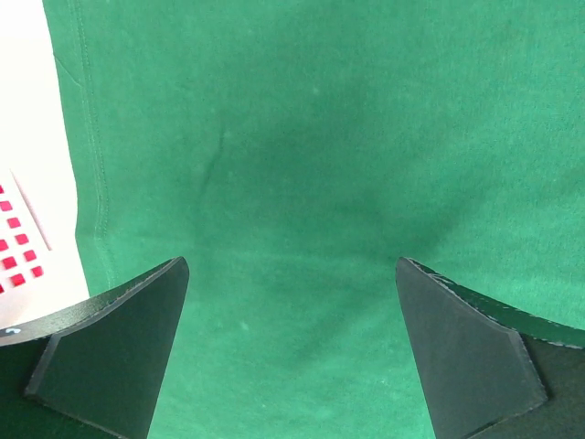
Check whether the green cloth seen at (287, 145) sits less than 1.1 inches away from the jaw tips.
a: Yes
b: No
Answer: b
